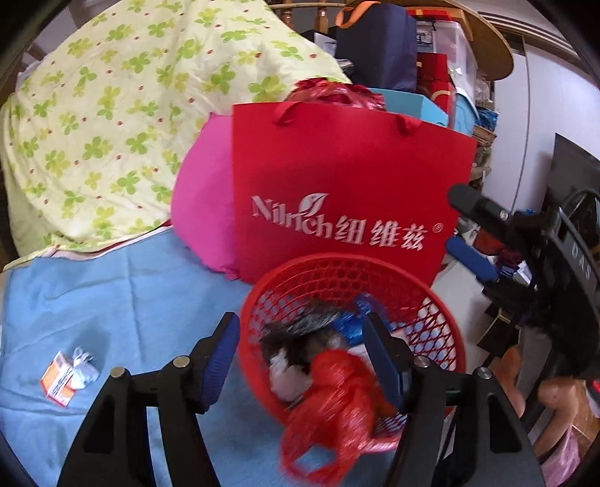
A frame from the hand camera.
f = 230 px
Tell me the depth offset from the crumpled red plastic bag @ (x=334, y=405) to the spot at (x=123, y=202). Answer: 20.2 inches
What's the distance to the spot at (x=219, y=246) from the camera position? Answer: 17.1 inches
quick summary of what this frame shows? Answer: A cluttered room with a red basket of crumpled plastic bags, a big red shopping bag behind it and black gripper parts in the foreground.
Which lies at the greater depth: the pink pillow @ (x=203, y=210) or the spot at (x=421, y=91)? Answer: the spot at (x=421, y=91)
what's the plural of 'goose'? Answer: geese
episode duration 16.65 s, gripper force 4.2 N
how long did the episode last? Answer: 16.65 s
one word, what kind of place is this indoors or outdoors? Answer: Indoors
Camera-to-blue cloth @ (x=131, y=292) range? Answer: 15.2 inches
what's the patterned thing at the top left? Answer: pale fabric with green clover print
